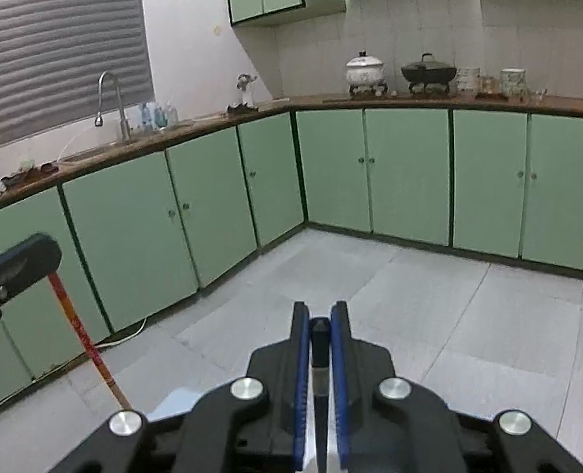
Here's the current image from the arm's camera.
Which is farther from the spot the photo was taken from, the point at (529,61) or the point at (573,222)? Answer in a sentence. I think the point at (529,61).
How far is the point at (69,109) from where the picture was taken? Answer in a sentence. The depth is 5.6 ft.
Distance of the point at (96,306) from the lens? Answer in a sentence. I'd say 4.9 ft.
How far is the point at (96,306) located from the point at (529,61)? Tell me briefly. Somewhere around 8.0 ft.
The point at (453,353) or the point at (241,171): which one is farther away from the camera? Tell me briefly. The point at (241,171), by depth.
